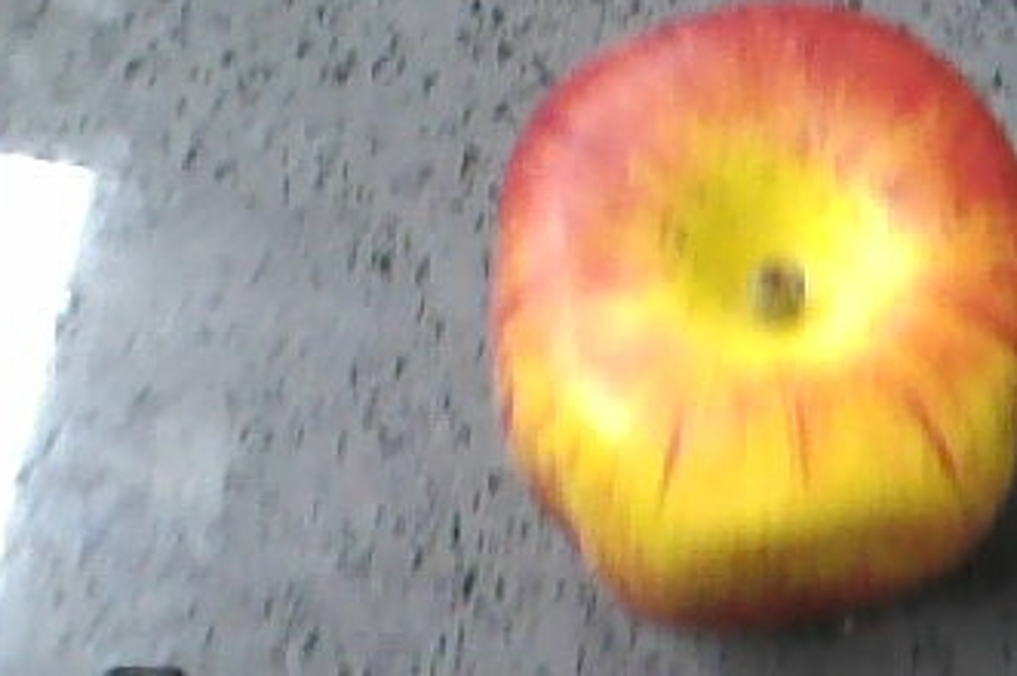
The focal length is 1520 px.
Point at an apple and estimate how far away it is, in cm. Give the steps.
Position in the image: (769, 256)
Endpoints: (765, 1), (765, 622)
Size in pixels = 622 - 1 = 621 px
True size ≈ 7.1 cm
Depth = focal length · true size / size in pixels = 1520 · 7.1 / 621 = 17.4 cm
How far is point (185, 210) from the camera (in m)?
0.230
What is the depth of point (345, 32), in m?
0.238
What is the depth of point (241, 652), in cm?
21.5
